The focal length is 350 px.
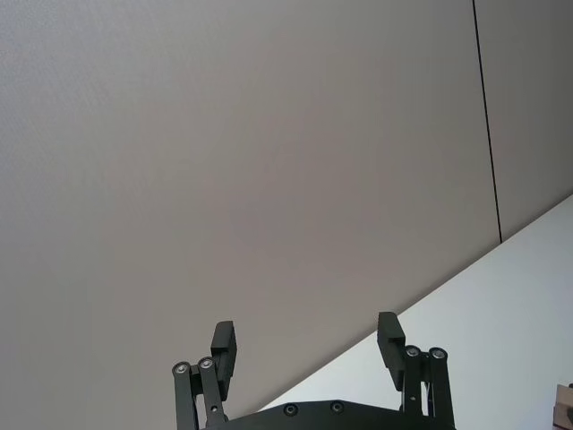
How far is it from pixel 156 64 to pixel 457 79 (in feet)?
1.493

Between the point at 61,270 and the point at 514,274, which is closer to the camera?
the point at 61,270

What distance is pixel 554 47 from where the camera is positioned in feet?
2.190

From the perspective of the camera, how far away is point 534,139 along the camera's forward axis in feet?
2.263

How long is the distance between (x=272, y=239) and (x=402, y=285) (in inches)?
10.25

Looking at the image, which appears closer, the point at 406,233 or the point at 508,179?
the point at 406,233

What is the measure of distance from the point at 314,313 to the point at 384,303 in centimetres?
13.3

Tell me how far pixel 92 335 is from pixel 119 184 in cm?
16.5

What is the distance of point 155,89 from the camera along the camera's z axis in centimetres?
35.9

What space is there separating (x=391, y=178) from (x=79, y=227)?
0.411 metres

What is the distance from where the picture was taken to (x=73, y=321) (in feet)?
1.189

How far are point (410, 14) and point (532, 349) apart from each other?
0.474 meters

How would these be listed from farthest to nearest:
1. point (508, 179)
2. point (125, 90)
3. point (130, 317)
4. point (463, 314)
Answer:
point (508, 179), point (463, 314), point (130, 317), point (125, 90)

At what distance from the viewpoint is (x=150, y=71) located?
13.93 inches

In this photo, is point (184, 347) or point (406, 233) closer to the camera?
point (184, 347)

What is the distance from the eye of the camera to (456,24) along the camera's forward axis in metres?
0.537

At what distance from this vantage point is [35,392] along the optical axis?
359mm

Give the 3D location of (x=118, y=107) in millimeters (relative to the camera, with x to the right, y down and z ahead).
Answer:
(-167, -101, 346)

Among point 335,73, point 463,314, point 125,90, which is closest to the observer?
point 125,90

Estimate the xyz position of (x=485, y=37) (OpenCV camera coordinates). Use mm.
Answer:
(325, -283, 574)

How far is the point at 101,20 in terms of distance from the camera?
32.7cm

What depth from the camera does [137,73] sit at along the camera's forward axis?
1.144 feet

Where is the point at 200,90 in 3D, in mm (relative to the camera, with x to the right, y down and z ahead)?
(-94, -128, 380)
